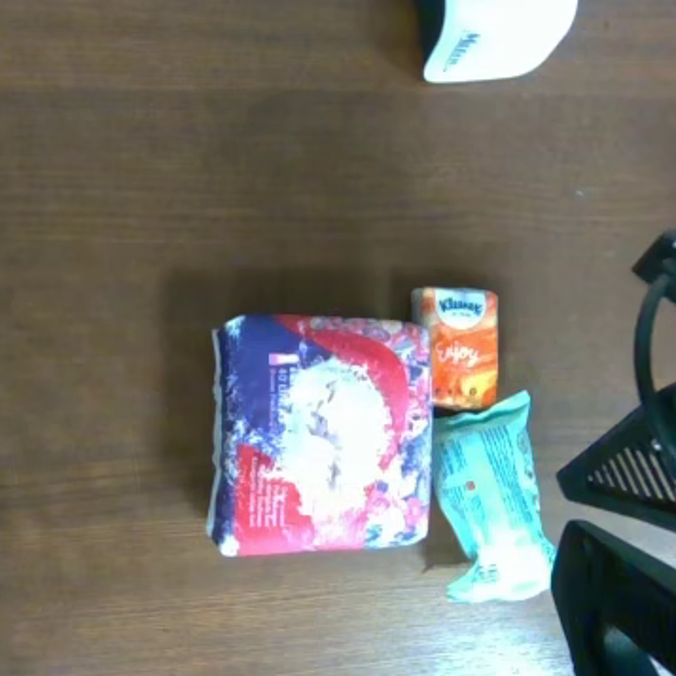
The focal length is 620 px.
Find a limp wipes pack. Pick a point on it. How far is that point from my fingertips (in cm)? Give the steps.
Where the fingertips would meet: pixel (250, 559), depth ≈ 9.5 cm
Limp wipes pack: pixel (487, 489), depth ≈ 37.2 cm
Forward = object depth - fingertip depth = 37.2 - 9.5 = 27.7 cm
Right of the fingertips ≈ 14.1 cm
Down from the fingertips ≈ 5.6 cm
Distance = √(forward² + right² + down²) = √(27.7² + 14.1² + 5.6²) = 31.6 cm
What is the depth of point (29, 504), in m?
0.376
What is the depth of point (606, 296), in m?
0.440
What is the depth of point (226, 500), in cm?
34.2
